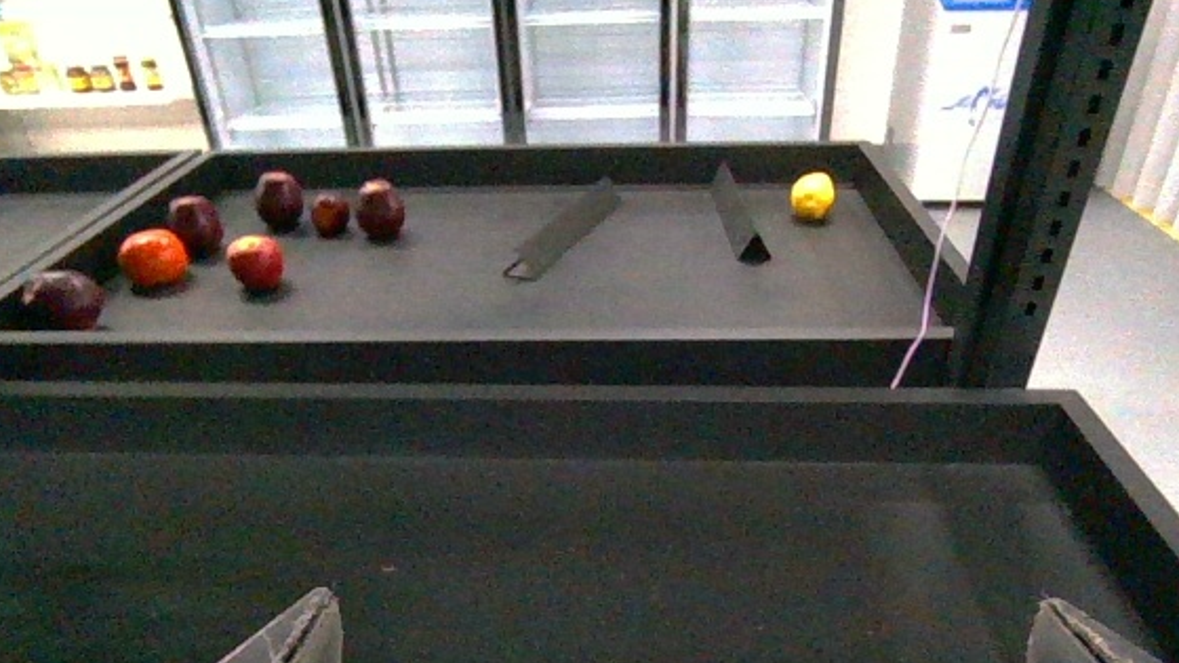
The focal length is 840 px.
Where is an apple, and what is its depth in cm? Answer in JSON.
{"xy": [255, 266], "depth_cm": 113.7}
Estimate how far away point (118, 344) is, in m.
0.898
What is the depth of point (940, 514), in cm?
75.9
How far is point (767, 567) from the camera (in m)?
0.701
